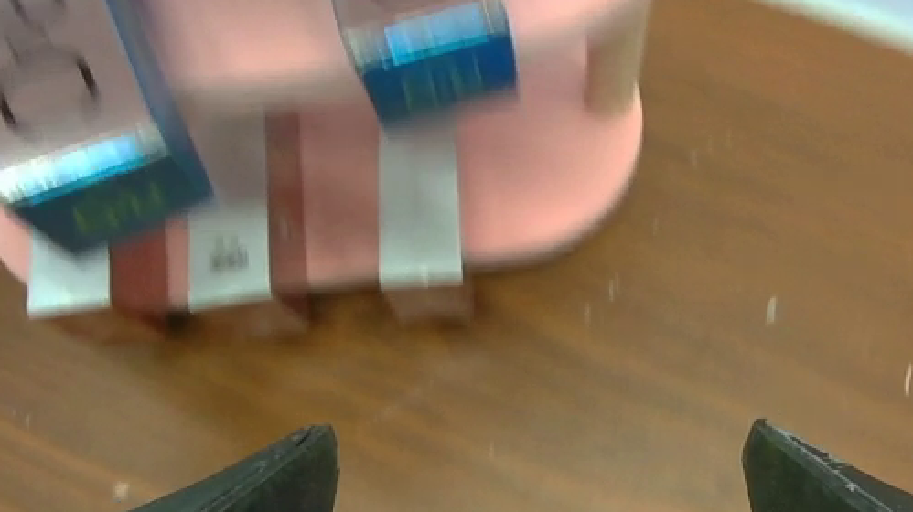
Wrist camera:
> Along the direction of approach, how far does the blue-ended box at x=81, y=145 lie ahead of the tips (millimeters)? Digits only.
85
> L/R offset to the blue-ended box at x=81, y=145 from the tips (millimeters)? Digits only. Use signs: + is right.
-125
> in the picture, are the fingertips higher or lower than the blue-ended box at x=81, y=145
lower
